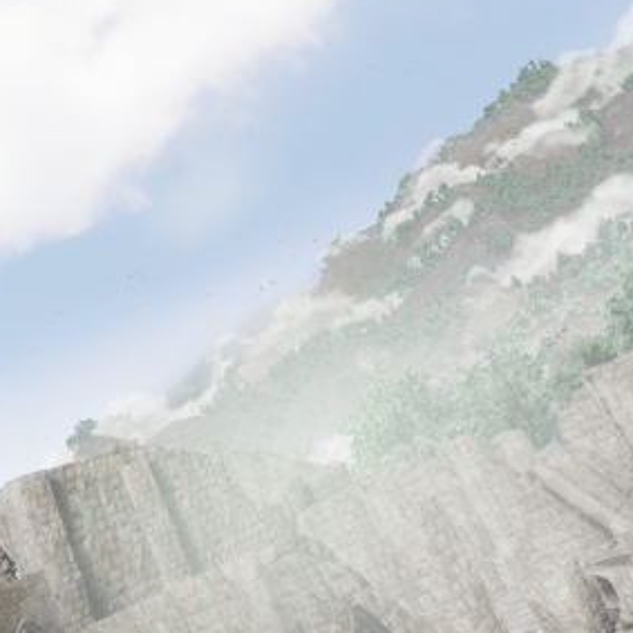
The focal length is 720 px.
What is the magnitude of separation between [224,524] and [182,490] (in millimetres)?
2676

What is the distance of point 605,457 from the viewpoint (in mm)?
34602

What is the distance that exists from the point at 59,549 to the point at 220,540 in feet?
27.8

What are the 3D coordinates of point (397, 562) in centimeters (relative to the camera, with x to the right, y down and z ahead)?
(172, 583, 1808)

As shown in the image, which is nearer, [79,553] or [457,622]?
[457,622]

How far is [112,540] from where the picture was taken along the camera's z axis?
29091 millimetres

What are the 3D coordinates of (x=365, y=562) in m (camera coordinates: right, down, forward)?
(1.96, 11.68, 36.02)

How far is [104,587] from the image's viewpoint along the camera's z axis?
27.9 meters

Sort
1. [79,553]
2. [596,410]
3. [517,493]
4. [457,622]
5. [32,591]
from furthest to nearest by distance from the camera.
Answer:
[596,410] > [517,493] > [79,553] > [32,591] > [457,622]

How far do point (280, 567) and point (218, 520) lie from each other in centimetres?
1411

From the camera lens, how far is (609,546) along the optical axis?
2774 centimetres

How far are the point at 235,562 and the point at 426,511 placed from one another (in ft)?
20.0

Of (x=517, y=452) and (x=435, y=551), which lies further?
(x=517, y=452)

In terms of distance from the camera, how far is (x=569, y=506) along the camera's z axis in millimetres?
30559

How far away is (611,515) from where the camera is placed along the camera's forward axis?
29385 millimetres

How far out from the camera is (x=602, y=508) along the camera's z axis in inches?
1163

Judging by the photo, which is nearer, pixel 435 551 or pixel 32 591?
pixel 435 551

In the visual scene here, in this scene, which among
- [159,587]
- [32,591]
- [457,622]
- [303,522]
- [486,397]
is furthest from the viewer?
[486,397]

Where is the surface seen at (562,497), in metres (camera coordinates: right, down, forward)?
(9.27, 6.99, 30.36)

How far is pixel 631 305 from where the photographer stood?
38.9 meters

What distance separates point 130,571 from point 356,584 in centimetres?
1355

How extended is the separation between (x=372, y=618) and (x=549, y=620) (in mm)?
5093

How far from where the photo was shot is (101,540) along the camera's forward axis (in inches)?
1130
